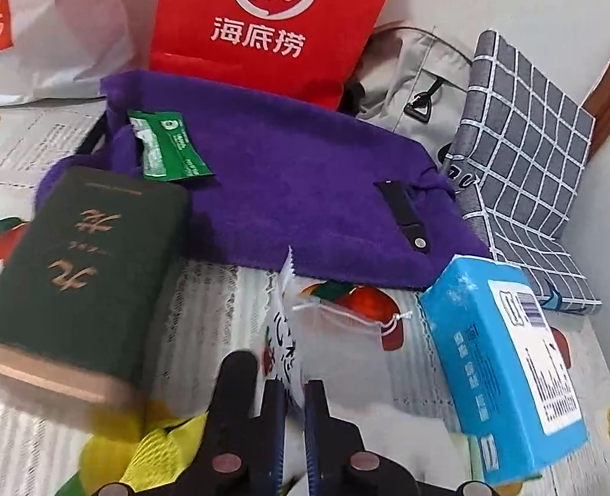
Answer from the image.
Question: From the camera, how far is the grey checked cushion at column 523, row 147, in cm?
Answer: ~38 centimetres

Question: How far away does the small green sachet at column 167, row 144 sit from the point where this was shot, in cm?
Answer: ~28 centimetres

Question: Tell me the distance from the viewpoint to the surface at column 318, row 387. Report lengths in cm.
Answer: ~11 centimetres

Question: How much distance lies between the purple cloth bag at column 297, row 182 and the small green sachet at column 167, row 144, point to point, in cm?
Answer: ~12 centimetres

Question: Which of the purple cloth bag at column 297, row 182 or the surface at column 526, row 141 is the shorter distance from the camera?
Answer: the purple cloth bag at column 297, row 182

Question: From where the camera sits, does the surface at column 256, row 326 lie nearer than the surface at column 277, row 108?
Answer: yes

